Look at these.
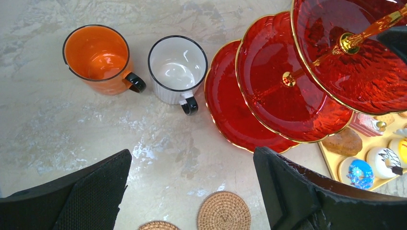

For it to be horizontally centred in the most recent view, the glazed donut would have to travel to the left.
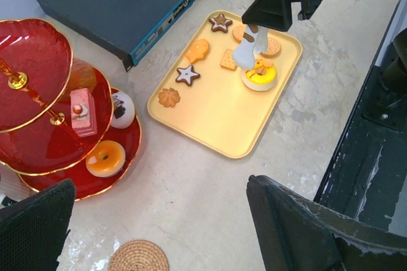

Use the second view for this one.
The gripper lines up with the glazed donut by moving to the left.
